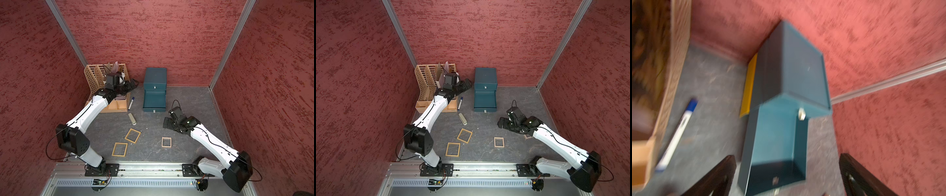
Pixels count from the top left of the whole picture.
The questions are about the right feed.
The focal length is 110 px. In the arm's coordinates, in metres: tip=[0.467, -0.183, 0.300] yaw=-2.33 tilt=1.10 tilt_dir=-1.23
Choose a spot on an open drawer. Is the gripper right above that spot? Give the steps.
Open drawer: pixel (772, 135)
Spot straight below the gripper: (714, 155)
Gap right in the image ≈ 0.132 m
Gap up in the image ≈ 0.051 m
Image right, in the arm's axes = (cos(yaw), sin(yaw)) = (cos(-2.33), sin(-2.33)) = (-0.688, -0.725)
Image up, in the arm's axes = (-sin(yaw), cos(yaw)) = (0.725, -0.688)
Move = gap right × image right + gap up × image up = 0.132 × (-0.688, -0.725) + 0.051 × (0.725, -0.688) = (-0.054, -0.131) m
Goal = tip + move = (0.467, -0.183) + (-0.054, -0.131) = (0.413, -0.314) m
Length of the move = √((-0.054)² + (-0.131)²) = 0.142 m
Lined up (within 0.02 m)? 0.142 ≥ 0.02, so no
